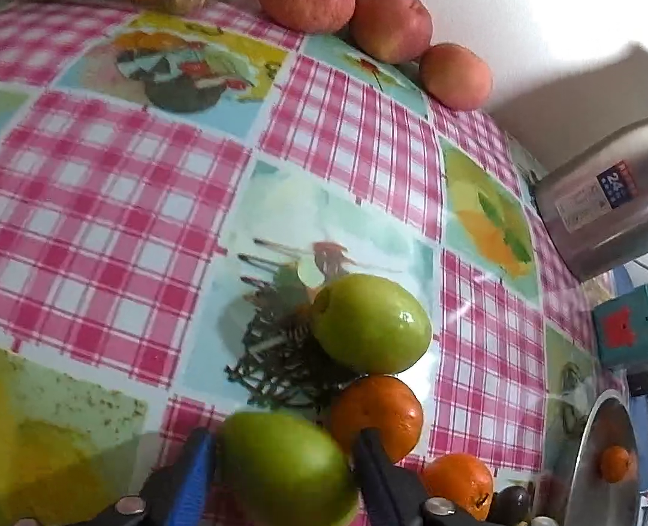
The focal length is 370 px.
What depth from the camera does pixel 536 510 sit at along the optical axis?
18.3cm

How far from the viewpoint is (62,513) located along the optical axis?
0.078 m

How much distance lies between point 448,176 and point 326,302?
0.581ft

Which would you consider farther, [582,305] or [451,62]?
[582,305]

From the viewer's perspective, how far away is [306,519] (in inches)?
3.25

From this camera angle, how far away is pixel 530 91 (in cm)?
35.4

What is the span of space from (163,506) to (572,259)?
410 mm

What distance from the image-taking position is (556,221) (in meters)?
0.332

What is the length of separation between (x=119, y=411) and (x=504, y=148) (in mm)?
425

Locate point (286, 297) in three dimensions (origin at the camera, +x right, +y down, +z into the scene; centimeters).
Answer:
(-1.6, 1.5, 15.7)

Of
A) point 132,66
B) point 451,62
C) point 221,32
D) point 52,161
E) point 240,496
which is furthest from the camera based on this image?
point 451,62

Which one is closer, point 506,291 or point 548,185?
point 506,291

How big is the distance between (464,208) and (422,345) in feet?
0.486

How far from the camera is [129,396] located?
4.30 inches

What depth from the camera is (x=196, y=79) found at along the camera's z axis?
0.614 ft

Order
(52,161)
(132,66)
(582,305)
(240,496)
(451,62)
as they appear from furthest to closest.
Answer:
(582,305), (451,62), (132,66), (52,161), (240,496)

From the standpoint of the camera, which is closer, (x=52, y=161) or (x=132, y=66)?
(x=52, y=161)

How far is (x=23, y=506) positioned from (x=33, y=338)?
6.2 cm

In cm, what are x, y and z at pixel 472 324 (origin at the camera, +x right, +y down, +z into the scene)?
(9.1, 3.4, 20.9)

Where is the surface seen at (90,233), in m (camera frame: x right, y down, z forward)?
(-0.092, -0.016, 0.126)

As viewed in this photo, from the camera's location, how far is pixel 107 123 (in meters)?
0.150

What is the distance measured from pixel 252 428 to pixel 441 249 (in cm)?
16.6

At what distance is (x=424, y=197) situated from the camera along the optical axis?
0.234 metres
